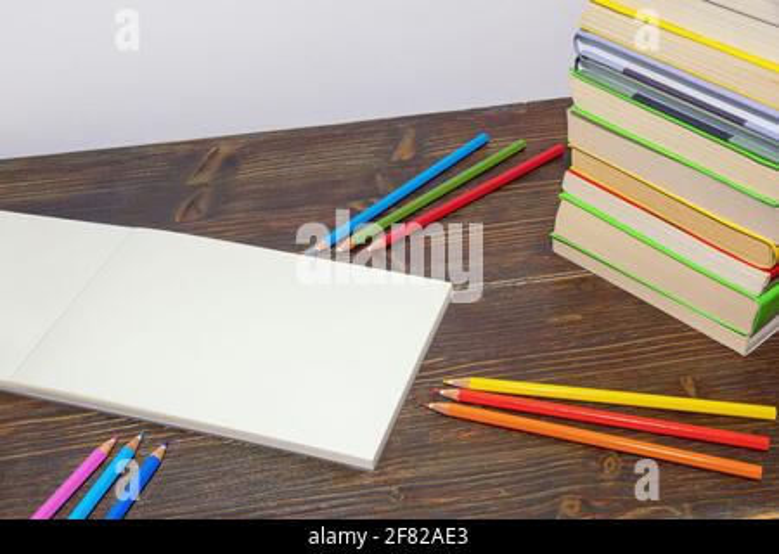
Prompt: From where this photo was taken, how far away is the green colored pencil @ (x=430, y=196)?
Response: 92.4 cm.

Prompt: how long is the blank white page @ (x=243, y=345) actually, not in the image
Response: 20.2 cm.

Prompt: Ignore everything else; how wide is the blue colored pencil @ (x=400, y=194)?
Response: 0.7 cm.

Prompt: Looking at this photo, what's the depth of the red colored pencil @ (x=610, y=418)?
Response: 77.5 cm.

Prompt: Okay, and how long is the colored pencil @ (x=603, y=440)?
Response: 16.9 cm.

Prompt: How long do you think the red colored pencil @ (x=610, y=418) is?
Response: 16.7 cm.

